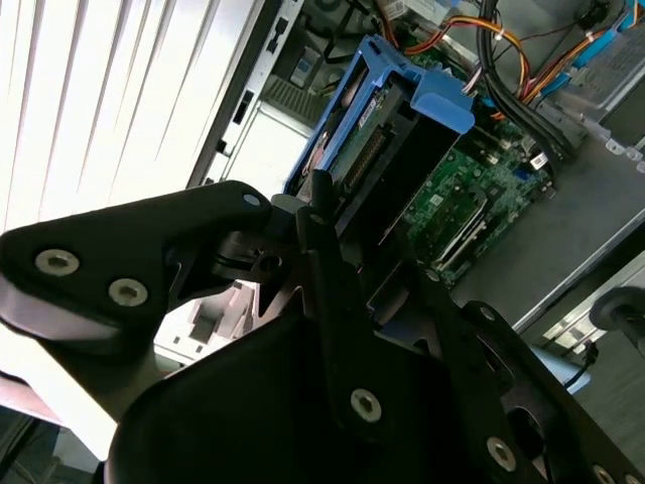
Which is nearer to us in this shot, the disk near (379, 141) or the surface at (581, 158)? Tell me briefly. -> It's the disk near (379, 141).
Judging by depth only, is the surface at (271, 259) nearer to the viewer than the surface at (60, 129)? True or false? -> True
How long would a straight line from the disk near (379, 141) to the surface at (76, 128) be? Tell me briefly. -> My estimate is 48.0 centimetres.
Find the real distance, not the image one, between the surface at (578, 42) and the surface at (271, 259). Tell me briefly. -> Estimated: 38.2 centimetres.
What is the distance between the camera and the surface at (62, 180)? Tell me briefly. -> Close to 51.5 centimetres.
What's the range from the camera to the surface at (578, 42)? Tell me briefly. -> Close to 34.8 centimetres.
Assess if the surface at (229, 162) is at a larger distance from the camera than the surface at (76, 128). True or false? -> False
